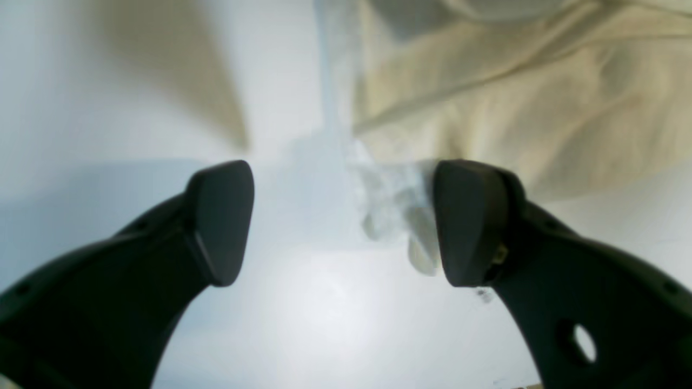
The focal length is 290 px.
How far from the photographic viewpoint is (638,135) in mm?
146

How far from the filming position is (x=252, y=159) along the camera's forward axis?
13.4 centimetres

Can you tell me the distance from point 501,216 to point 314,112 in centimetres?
8.9

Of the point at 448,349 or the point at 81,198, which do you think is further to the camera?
the point at 448,349

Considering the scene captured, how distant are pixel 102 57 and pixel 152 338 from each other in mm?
112

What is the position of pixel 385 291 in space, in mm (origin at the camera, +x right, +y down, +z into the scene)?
(19, 54, 169)

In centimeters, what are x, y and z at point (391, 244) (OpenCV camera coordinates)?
(2.1, 2.5, 15.8)

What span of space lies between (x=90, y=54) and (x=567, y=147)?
21.5 cm

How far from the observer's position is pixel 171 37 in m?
0.114

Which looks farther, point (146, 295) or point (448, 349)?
point (448, 349)

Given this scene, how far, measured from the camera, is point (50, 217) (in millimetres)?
134

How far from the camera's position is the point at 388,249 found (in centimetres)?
15.9

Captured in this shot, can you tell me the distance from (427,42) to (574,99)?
76 mm

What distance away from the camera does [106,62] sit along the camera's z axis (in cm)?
11.4

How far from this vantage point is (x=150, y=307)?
2.58 inches

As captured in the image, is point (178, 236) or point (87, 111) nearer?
point (178, 236)

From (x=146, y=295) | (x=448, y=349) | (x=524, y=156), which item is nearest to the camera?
(x=146, y=295)

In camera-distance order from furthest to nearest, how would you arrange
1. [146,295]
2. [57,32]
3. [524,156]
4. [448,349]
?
[448,349] > [524,156] > [57,32] > [146,295]

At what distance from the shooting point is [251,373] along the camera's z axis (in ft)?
0.602

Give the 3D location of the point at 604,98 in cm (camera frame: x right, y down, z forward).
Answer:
(12.0, -4.7, 13.8)

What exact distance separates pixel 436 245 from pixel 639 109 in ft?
0.388

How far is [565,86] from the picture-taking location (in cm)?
13.4
